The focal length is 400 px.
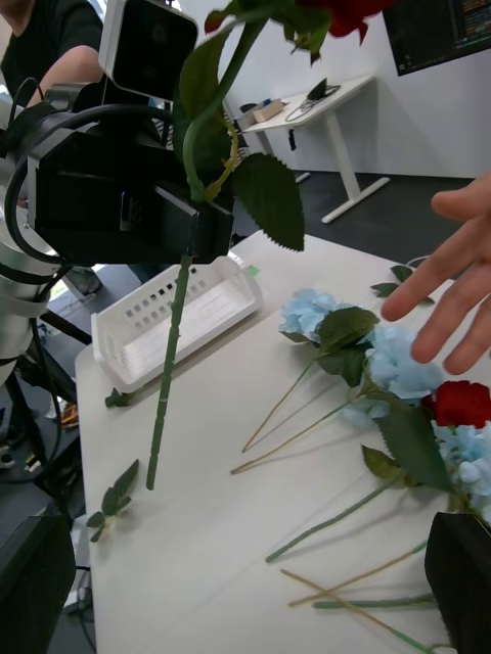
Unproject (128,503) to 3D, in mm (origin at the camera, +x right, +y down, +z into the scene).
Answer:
(-175, 274, 626)

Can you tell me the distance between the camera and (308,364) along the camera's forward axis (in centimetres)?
68.6

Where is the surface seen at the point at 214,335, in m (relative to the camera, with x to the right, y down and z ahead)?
(-0.055, 0.015, 0.853)

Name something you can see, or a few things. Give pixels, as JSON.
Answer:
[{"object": "held stem", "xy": [170, 358]}]

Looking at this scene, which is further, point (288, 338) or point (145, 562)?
point (288, 338)

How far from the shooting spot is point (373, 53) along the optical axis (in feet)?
7.377

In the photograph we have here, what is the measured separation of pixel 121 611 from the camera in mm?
494

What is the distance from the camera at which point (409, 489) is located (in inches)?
17.69

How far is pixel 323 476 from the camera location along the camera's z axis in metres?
0.511

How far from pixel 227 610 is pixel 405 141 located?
2727mm

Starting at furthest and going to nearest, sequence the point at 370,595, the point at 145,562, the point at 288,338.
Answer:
the point at 288,338 → the point at 145,562 → the point at 370,595

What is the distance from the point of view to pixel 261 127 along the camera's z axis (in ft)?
9.176

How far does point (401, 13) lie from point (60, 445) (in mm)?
2400

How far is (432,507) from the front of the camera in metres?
0.424

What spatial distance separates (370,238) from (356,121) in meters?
0.952

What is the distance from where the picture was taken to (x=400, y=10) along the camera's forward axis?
157.1 centimetres

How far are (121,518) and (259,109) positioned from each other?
9.728 feet

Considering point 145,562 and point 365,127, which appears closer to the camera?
point 145,562
